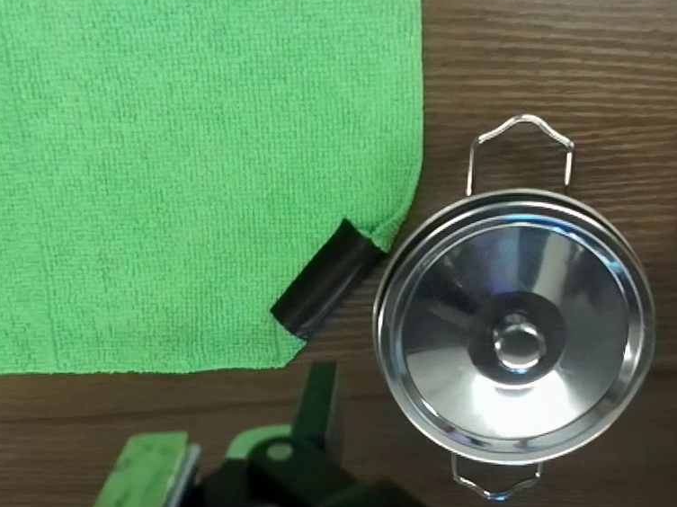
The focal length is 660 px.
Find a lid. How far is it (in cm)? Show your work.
Pixel: (513, 328)
Edge pixels: (390, 385), (640, 267)
Size in the image = √((640 - 390)² + (385 - 267)²) = 276 px
Physical size ≈ 10.0 cm
Distance = focal length × physical size / size in the image = 660 × 10.0 / 276 = 23.9 cm
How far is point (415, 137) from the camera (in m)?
0.255
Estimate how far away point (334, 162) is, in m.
0.257
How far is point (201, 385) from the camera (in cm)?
27.8
